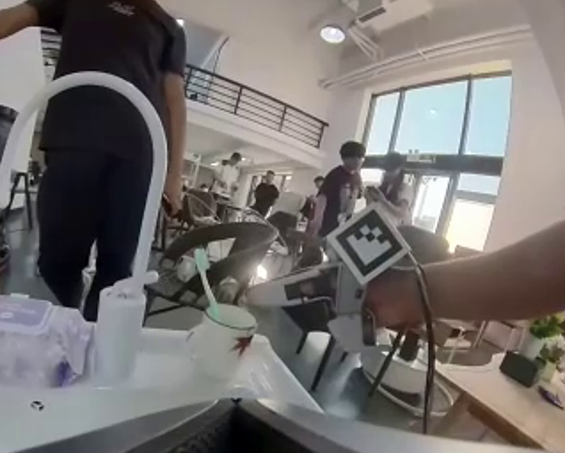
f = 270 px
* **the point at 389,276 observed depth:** 29.3 cm
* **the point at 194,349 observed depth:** 32.2 cm
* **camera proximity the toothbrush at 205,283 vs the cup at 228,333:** The cup
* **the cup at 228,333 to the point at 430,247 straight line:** 94.9 cm
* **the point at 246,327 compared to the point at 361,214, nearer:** The point at 361,214
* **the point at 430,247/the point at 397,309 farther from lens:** The point at 430,247
